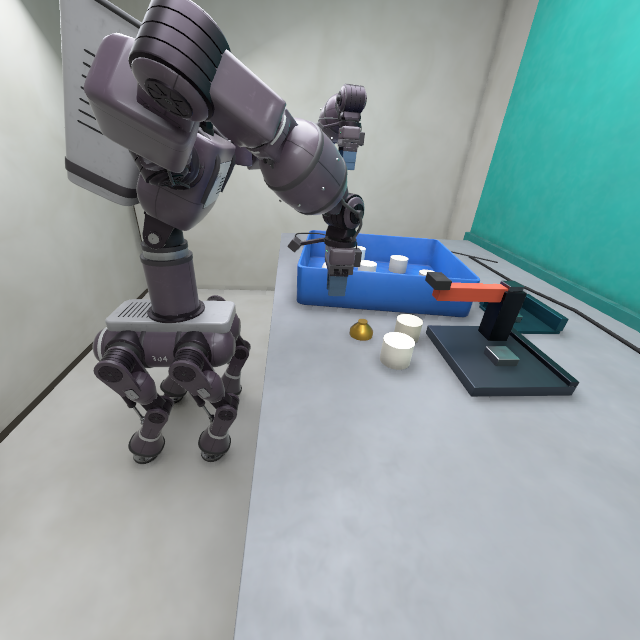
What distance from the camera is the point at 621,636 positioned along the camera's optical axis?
312 mm

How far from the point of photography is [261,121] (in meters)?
0.41

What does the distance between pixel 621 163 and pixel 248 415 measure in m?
1.76

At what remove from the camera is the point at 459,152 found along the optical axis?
2355mm

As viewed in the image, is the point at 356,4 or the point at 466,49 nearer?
the point at 356,4

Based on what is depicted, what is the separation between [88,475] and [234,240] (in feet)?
6.11

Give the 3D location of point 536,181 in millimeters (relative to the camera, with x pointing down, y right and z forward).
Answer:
(-637, 995, 1410)

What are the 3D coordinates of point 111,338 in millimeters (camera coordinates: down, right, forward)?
(64, -717, 1055)

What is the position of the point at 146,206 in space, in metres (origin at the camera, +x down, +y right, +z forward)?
(-0.314, -0.480, 0.849)

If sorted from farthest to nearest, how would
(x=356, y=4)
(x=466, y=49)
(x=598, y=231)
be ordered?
(x=466, y=49)
(x=356, y=4)
(x=598, y=231)

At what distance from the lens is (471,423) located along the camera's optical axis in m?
0.55

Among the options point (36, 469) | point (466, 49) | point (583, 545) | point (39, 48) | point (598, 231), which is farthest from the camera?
point (466, 49)

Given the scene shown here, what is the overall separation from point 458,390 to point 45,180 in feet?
6.87

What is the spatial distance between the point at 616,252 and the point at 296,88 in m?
2.06

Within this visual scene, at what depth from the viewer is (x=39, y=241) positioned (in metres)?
1.52

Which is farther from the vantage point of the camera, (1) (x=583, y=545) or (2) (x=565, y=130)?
(2) (x=565, y=130)

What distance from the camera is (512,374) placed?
0.64m

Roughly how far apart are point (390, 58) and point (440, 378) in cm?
233.3

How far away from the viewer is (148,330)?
1.08m

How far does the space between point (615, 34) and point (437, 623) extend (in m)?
1.77

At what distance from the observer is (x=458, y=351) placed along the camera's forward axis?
705 mm

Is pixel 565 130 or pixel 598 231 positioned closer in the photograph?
pixel 598 231

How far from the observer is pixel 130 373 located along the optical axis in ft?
3.26
